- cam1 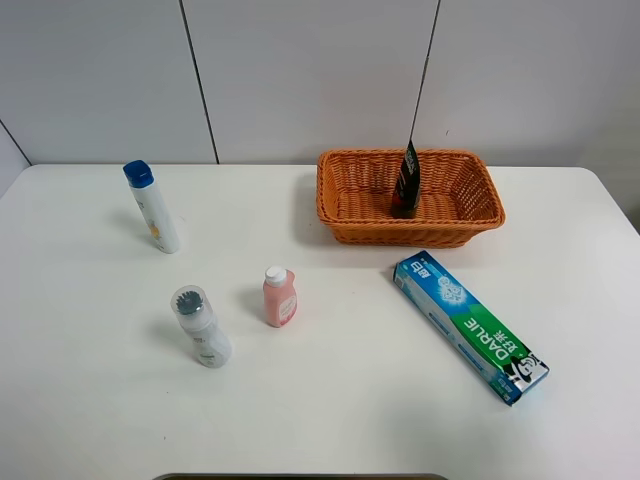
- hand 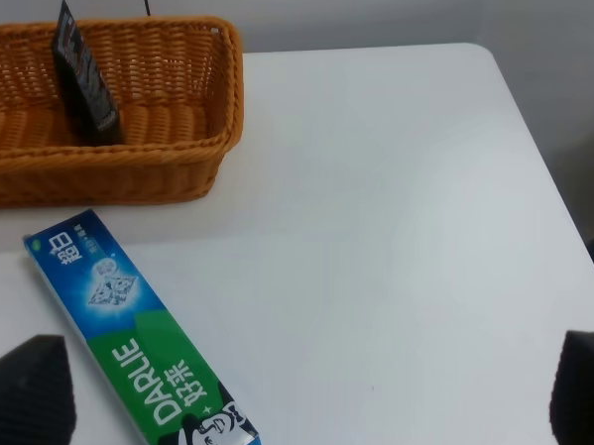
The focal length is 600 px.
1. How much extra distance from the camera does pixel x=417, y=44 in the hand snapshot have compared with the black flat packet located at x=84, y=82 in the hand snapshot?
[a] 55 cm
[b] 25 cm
[b] 25 cm
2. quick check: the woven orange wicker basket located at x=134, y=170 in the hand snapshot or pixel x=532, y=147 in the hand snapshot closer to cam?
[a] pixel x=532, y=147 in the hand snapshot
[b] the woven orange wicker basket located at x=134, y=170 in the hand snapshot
[b] the woven orange wicker basket located at x=134, y=170 in the hand snapshot
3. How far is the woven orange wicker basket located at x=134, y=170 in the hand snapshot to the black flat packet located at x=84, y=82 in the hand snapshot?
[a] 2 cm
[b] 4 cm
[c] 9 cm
[c] 9 cm
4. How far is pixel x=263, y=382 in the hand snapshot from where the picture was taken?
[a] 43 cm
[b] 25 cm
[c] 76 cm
[a] 43 cm
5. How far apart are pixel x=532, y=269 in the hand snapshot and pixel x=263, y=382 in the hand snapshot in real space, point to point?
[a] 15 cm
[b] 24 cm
[b] 24 cm
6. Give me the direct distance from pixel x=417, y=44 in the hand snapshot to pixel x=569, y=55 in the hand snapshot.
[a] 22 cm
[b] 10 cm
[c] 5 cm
[a] 22 cm
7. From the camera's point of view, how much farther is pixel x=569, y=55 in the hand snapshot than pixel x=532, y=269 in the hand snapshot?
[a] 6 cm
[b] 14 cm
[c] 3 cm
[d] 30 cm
[d] 30 cm
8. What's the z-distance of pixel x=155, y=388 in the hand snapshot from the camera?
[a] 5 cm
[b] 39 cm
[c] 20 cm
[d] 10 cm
[b] 39 cm
